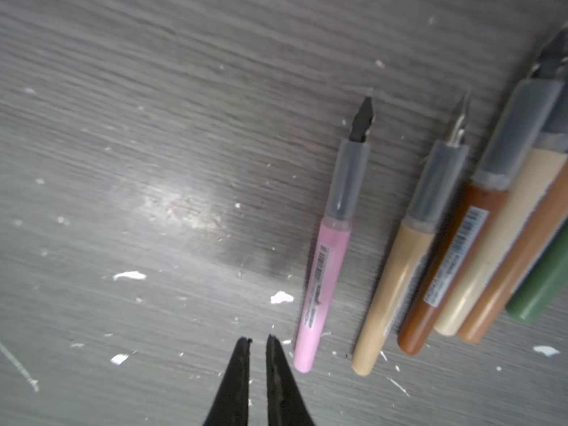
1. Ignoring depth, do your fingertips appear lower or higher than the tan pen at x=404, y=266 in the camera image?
lower
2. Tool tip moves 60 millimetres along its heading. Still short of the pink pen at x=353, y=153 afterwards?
no
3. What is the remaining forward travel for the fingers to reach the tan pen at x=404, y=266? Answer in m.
0.016 metres
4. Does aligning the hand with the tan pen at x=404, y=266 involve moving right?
yes
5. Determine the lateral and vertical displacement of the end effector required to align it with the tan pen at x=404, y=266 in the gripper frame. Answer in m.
right by 0.059 metres, up by 0.025 metres
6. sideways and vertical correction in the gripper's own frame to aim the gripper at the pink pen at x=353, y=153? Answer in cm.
right by 3.5 centimetres, up by 6.5 centimetres
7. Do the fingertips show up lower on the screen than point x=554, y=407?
no
